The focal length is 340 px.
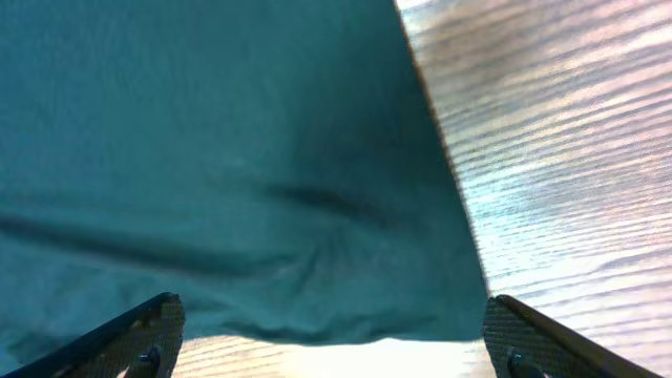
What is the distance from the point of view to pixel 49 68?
16.4cm

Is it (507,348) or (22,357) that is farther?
(22,357)

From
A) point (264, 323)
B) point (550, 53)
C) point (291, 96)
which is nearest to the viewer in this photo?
point (550, 53)

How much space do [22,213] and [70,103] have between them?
0.350 ft

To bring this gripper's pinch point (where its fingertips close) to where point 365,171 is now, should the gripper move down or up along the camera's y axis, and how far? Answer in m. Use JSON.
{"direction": "up", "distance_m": 0.042}

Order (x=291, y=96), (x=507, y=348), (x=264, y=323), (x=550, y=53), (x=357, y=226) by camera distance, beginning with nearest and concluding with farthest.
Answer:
(x=507, y=348), (x=550, y=53), (x=291, y=96), (x=357, y=226), (x=264, y=323)

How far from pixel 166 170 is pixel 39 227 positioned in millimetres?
122

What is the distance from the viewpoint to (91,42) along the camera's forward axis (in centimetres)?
15.3

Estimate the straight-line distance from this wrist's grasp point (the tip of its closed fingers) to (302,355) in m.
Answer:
0.173

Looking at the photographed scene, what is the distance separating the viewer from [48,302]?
27.2 centimetres

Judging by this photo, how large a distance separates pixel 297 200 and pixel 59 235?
17.6 centimetres

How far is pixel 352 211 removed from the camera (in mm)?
172

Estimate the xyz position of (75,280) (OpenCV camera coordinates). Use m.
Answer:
(-0.191, 0.069, 0.250)

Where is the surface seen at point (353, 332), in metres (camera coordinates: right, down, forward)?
(0.013, 0.092, 0.216)

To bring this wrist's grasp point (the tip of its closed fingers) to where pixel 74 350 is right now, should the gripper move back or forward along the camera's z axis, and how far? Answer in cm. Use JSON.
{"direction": "back", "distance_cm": 3.3}

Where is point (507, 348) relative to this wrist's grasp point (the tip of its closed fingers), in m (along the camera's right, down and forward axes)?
(0.043, 0.005, -0.012)

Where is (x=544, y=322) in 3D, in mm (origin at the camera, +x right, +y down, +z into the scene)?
(45, 29, 72)

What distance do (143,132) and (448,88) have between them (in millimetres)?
148

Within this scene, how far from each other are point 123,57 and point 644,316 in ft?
0.928

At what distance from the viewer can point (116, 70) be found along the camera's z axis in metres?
0.158

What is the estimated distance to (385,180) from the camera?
0.525ft

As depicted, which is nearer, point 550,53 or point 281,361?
point 550,53

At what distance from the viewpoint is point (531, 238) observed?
0.162 meters

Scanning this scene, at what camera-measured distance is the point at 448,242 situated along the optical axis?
17.1cm

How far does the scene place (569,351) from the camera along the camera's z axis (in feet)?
0.204

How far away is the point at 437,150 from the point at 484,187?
28mm

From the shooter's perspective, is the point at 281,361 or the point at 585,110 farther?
the point at 281,361
